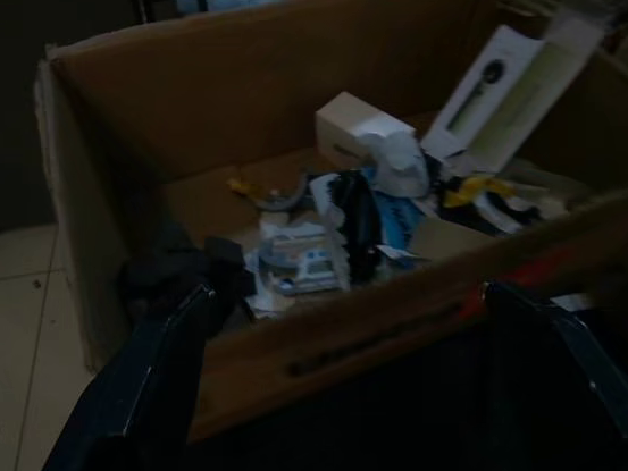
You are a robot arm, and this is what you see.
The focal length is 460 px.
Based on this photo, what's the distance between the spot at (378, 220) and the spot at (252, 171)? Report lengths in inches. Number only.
7.3

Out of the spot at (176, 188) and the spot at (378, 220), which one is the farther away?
spot at (176, 188)

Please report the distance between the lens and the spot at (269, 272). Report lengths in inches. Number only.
15.8

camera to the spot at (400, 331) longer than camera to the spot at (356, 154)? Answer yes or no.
No

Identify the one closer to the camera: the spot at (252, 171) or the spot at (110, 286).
spot at (110, 286)

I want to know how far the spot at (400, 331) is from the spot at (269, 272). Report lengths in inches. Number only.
5.7

